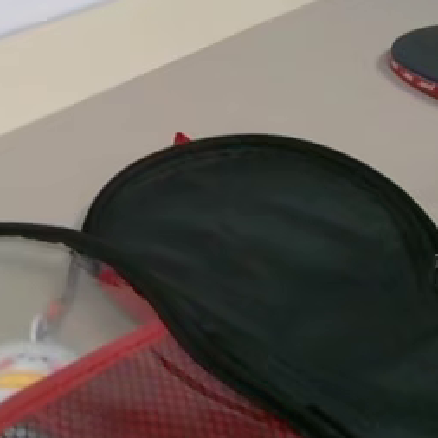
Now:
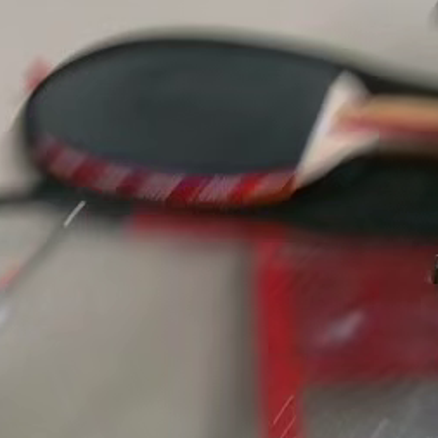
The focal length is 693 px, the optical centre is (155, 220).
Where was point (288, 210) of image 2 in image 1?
out of view
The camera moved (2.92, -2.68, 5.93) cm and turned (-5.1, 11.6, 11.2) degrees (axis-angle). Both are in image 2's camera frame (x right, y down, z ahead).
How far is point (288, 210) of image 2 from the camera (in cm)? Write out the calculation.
In image 1: out of view, so can't triangulate
Depth: about 28.6 cm
